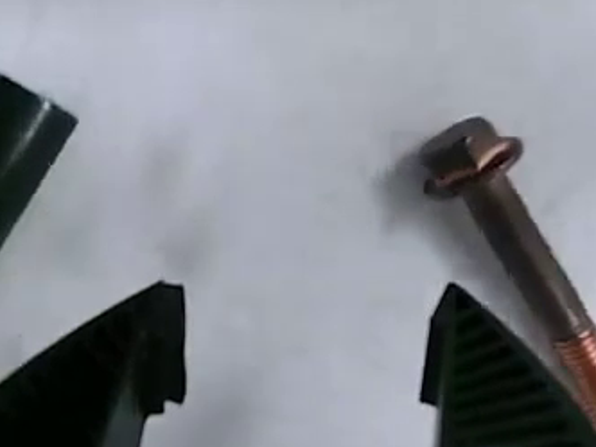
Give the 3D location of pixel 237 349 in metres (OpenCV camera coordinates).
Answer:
(-0.013, 0.026, 0.169)

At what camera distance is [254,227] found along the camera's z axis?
0.170 metres

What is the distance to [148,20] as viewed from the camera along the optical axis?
16.8cm

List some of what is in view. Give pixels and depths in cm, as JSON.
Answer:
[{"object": "copper-coloured bolt", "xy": [534, 273], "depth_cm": 17.1}]

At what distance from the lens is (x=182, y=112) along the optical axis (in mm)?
168

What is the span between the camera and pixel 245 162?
171 mm

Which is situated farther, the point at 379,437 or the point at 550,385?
the point at 379,437

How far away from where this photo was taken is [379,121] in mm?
177

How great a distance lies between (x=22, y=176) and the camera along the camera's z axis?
0.475 ft

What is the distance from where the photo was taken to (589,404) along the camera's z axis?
0.589 ft

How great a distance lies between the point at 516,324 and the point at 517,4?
0.231ft

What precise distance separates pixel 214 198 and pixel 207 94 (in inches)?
0.88

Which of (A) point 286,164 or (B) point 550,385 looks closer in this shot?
(B) point 550,385

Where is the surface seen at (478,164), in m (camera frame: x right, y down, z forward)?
(0.035, -0.012, 0.163)

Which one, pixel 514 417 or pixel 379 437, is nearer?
pixel 514 417

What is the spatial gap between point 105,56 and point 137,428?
85 mm

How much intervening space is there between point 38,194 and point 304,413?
0.071 metres

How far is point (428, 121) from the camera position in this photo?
0.179 metres
